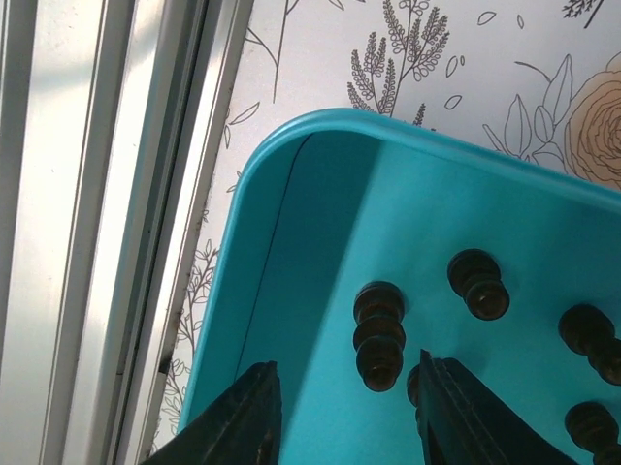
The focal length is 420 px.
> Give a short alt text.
A gripper reaches over a turquoise tray holding several small dark objects.
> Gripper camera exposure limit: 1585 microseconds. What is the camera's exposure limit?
1585 microseconds
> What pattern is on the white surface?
Line-drawn flowers and leaves
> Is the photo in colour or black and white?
In colour
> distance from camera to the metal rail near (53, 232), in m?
0.148 m
